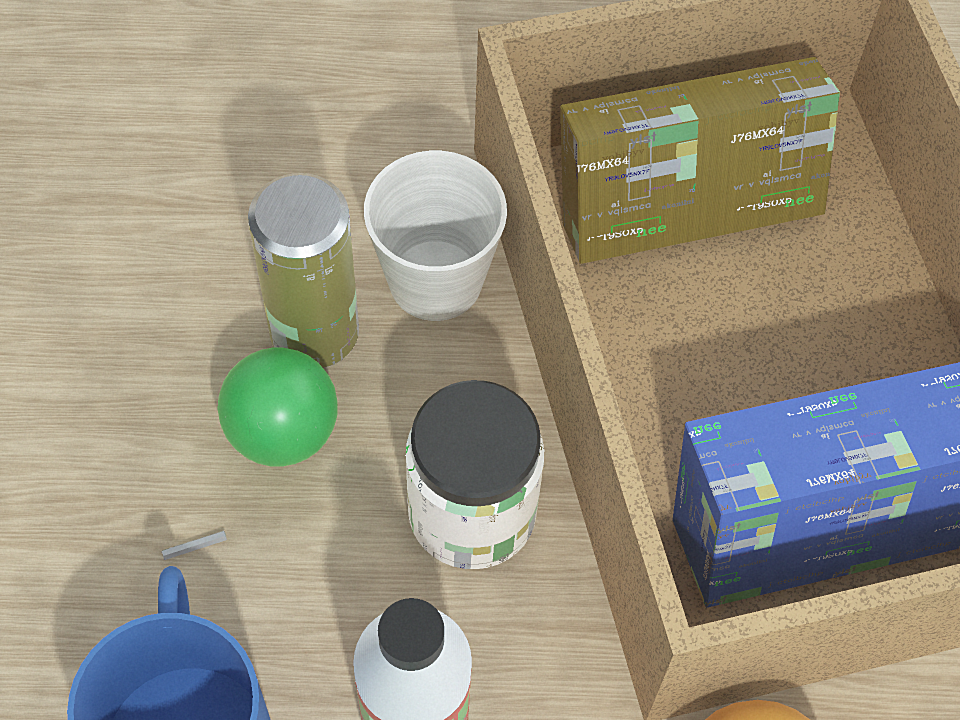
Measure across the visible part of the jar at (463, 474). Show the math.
Physical size ~ 6.9 cm
Edge pixels: (407, 474), (541, 474)
Apparent size = 541 - 407 = 134 px
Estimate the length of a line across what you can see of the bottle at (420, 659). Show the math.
Physical size ~ 5.4 cm
Edge pixels: (354, 659), (470, 659)
Apparent size = 470 - 354 = 116 px
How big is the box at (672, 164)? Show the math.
Physical size ~ 16.2 cm
Edge pixels: (562, 185), (834, 134)
Apparent size = sqrt((834 - 562)**2 + (185 - 134)**2) = 277 px
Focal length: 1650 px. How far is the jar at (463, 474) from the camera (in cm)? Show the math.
Depth = focal length * physical size / apparent size = 1650 * 6.9 / 134 = 85.0 cm
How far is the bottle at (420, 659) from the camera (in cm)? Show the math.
Depth = focal length * physical size / apparent size = 1650 * 5.4 / 116 = 76.8 cm
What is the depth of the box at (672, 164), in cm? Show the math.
Depth = focal length * physical size / apparent size = 1650 * 16.2 / 277 = 96.5 cm
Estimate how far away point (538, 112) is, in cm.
100.8
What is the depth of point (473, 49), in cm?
108.3
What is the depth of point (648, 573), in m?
0.789
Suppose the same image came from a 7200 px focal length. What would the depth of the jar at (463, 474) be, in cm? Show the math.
Depth = focal length * physical size / apparent size = 7200 * 6.9 / 134 = 370.7 cm
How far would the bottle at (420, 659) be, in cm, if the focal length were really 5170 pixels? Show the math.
Depth = focal length * physical size / apparent size = 5170 * 5.4 / 116 = 240.7 cm
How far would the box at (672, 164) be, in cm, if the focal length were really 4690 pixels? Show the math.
Depth = focal length * physical size / apparent size = 4690 * 16.2 / 277 = 274.3 cm
